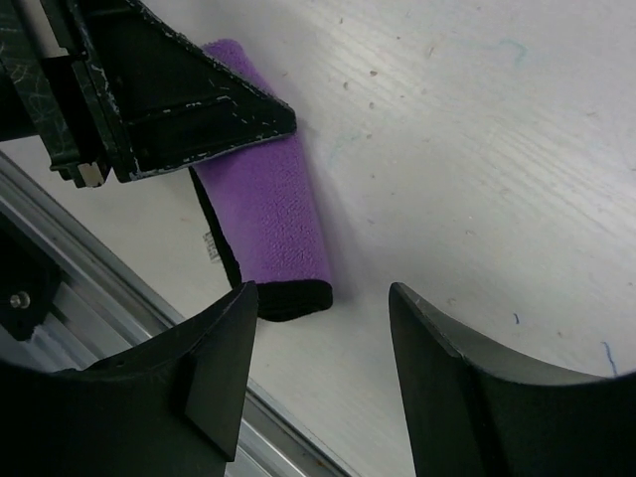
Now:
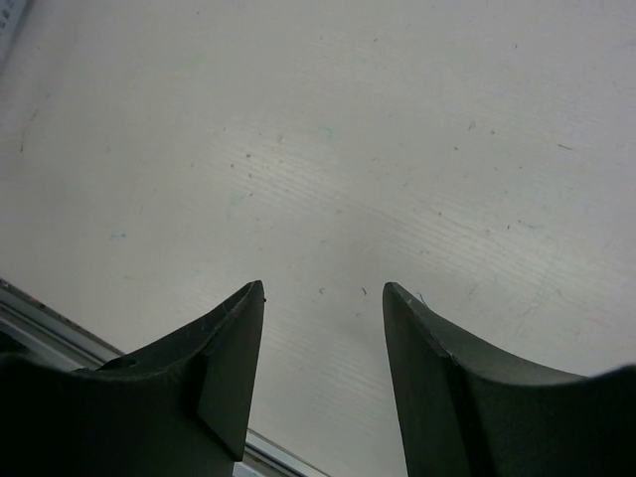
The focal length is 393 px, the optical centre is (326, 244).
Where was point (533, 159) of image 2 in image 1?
out of view
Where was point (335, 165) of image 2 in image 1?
[516, 112]
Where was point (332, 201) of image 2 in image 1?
[497, 171]
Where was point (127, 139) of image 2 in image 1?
[196, 19]
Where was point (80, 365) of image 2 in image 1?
[130, 312]
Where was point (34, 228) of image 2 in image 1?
hidden
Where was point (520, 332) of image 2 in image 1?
out of view
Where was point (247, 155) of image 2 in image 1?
[372, 72]
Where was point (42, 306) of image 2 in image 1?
[88, 232]
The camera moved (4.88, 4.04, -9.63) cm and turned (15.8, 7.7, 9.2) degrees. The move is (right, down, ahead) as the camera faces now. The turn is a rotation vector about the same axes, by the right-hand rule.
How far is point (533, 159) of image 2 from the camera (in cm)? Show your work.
Match in image 1: out of view, so can't triangulate
Estimated depth ≈ 26.7 cm
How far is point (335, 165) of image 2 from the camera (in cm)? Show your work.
Match in image 1: (516, 112)
Lens distortion: small
Corrected for the turn = (516, 112) rotated by (-15.8, -7.7, -9.2) degrees = (433, 207)
Parallax in x = 433 − 335 = 98 px
Pixels from centre = 433 − 326 = 107 px
Depth = (focal length × move right − pixels from centre × move ahead) ÷ parallax = (393 × 4.88 − 107 × (-9.63)) ÷ 98 = (1917.84 − (-1030.41)) ÷ 98 = 2948.25 ÷ 98 = 30.1 cm
